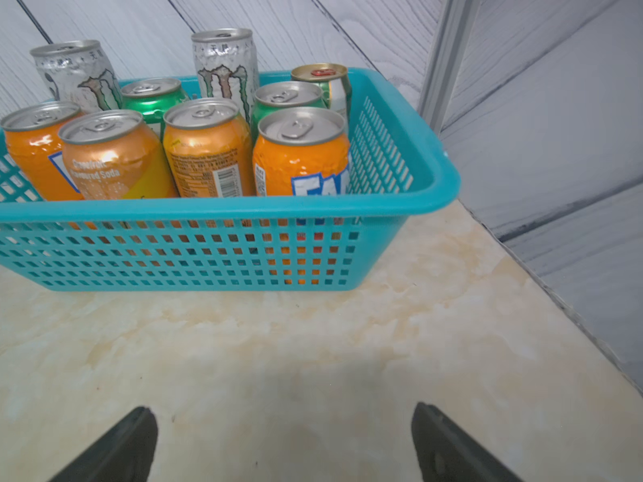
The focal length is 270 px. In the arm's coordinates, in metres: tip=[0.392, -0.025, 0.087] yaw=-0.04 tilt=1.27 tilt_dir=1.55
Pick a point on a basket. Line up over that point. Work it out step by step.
Basket: pixel (283, 242)
Where the gripper would land: (294, 461)
Offset right in the picture ≈ -0.004 m
Offset up in the picture ≈ 0.097 m
Picture right, in the arm's axes = (cos(yaw), sin(yaw)) = (cos(-0.04), sin(-0.04)) = (0.999, -0.040)
Picture up, in the arm's axes = (-sin(yaw), cos(yaw)) = (0.040, 0.999)
Move = offset right × picture right + offset up × picture up = -0.004 × (0.999, -0.040) + 0.097 × (0.040, 0.999) = (0.000, 0.097) m
Goal = tip + move = (0.392, -0.025) + (0.000, 0.097) = (0.392, 0.072) m
Distance to move = √(0.000² + 0.097²) = 0.097 m
Lined up before the move (within 0.02 m)? 0.097 ≥ 0.02, so no
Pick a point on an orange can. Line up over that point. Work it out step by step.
Orange can: pixel (31, 126)
Where the gripper would land: (294, 461)
Offset right in the picture ≈ -0.187 m
Offset up in the picture ≈ 0.168 m
Picture right, in the arm's axes = (cos(yaw), sin(yaw)) = (cos(-0.04), sin(-0.04)) = (0.999, -0.040)
Picture up, in the arm's axes = (-sin(yaw), cos(yaw)) = (0.040, 0.999)
Move = offset right × picture right + offset up × picture up = -0.187 × (0.999, -0.040) + 0.168 × (0.040, 0.999) = (-0.180, 0.175) m
Goal = tip + move = (0.392, -0.025) + (-0.180, 0.175) = (0.212, 0.150) m
Distance to move = √((-0.180)² + 0.175²) = 0.251 m
Lined up before the move (within 0.02 m)? 0.251 ≥ 0.02, so no
